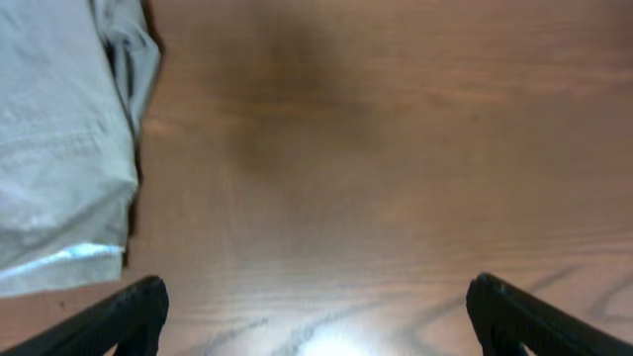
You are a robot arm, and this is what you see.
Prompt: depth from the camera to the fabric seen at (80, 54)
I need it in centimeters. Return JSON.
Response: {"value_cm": 26.0}

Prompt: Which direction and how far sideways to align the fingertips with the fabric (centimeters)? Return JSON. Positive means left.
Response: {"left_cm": 19.5}

